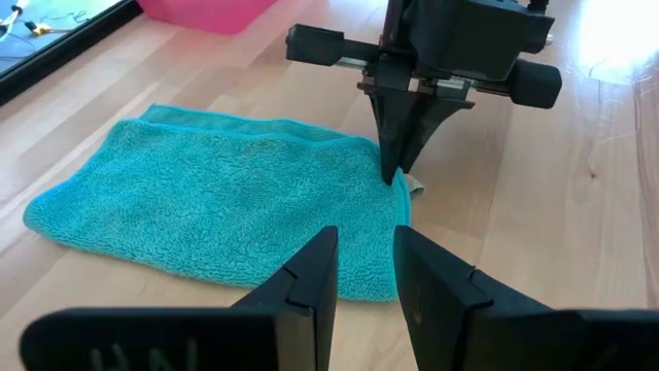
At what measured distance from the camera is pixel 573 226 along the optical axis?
0.760ft

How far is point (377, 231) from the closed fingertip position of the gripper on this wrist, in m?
0.13

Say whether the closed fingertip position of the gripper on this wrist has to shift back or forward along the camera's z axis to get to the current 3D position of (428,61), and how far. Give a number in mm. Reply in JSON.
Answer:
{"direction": "forward", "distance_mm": 59}

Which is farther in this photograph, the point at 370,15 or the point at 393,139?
the point at 370,15

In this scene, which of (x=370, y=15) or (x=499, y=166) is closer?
(x=499, y=166)

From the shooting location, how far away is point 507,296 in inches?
2.46

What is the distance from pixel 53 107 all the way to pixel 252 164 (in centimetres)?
27.1

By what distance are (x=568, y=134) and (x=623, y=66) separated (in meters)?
0.13

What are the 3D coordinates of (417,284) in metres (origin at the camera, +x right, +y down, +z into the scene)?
(0.021, 0.023, 0.081)

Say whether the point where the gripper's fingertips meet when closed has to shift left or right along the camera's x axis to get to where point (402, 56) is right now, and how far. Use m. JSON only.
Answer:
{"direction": "right", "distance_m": 0.035}

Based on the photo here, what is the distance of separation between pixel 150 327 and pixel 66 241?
0.28 meters

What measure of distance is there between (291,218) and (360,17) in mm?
320

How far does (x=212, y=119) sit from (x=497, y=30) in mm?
261

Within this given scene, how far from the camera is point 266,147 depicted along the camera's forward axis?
29.2 centimetres

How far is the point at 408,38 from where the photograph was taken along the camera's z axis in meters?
0.21

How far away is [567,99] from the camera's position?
0.31m

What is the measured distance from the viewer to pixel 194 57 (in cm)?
41.3

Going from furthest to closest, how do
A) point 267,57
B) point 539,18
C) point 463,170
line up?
point 267,57 > point 463,170 > point 539,18

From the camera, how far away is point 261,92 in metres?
0.36

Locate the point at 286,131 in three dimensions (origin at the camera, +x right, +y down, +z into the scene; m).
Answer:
(-0.042, -0.053, 0.305)

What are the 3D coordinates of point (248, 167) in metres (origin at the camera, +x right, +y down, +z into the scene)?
(-0.071, -0.019, 0.283)

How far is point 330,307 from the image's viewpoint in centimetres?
8.4

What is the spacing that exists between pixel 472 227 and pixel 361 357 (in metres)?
0.12

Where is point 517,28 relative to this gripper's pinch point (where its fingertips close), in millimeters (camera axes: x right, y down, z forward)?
(75, -93, 43)

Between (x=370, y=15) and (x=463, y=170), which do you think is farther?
(x=370, y=15)

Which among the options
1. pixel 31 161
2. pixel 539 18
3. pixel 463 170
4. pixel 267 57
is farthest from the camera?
pixel 267 57

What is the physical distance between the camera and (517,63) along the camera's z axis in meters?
0.22
